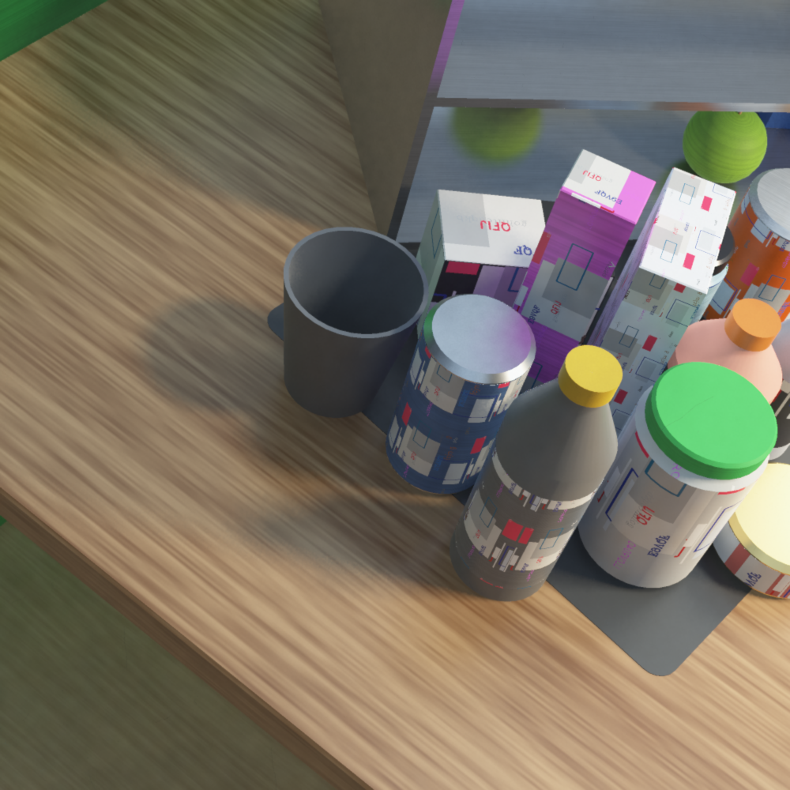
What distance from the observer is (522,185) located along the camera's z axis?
103.4cm

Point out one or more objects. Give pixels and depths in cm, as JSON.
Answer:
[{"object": "bottle", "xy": [538, 479], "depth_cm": 72.3}, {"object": "can", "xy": [458, 392], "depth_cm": 77.4}]

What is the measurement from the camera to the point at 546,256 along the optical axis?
79.1 cm

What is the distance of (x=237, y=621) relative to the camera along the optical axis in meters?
0.779

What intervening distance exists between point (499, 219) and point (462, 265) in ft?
0.163

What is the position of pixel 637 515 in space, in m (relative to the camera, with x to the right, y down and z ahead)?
(0.140, 0.069, 0.793)

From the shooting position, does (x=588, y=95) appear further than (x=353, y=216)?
No

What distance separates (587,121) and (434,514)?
1.322ft

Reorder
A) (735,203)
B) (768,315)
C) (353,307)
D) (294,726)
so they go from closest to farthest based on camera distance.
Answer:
(294,726), (768,315), (353,307), (735,203)

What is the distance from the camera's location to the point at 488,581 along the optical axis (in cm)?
80.7

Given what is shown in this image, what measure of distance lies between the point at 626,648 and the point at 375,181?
0.379 metres

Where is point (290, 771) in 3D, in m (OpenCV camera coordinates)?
(-0.110, 0.396, 1.449)

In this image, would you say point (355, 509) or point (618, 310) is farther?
point (355, 509)

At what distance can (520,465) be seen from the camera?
0.725 meters

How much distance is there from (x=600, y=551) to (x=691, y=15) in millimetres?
401

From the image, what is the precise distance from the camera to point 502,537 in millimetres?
772

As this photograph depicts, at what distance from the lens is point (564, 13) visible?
94.8cm

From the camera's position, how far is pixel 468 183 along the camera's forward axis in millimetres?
1024
